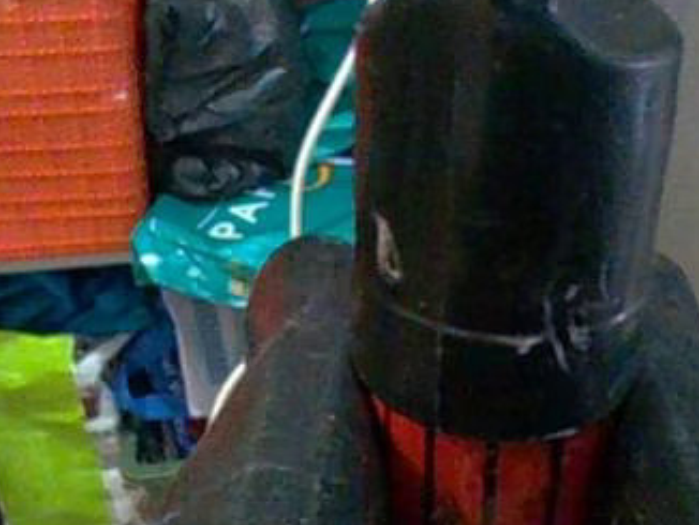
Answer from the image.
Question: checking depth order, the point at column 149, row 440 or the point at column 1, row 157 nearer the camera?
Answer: The point at column 1, row 157.

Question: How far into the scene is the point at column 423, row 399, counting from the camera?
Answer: Roughly 2.6 inches.

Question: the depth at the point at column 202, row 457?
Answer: Roughly 2.6 inches.

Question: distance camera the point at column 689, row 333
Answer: Roughly 2.9 inches.

